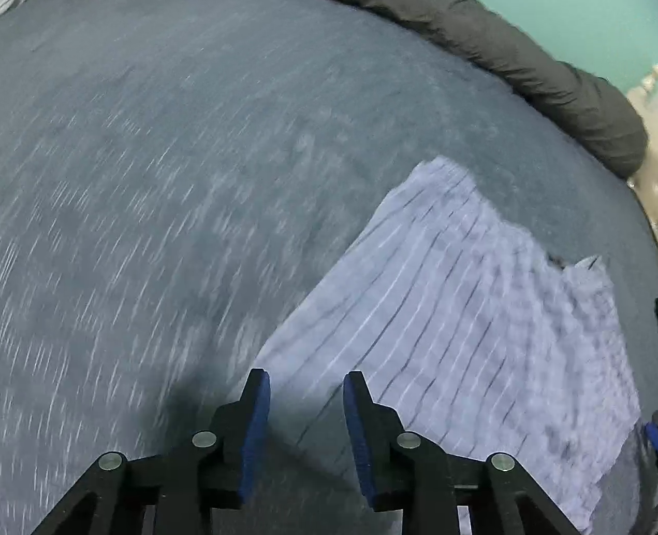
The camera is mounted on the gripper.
> Locate a blue-grey bedspread and estimate the distance from the camera (m).
(107, 210), 0.127 metres
> Give an estimate of the distance between the spot at (336, 254) and the spot at (294, 94). (Unit: m) Digits only.
0.148
> Tell me which of the spot at (219, 362) and the spot at (393, 82) sits nearer to the lens.
spot at (219, 362)
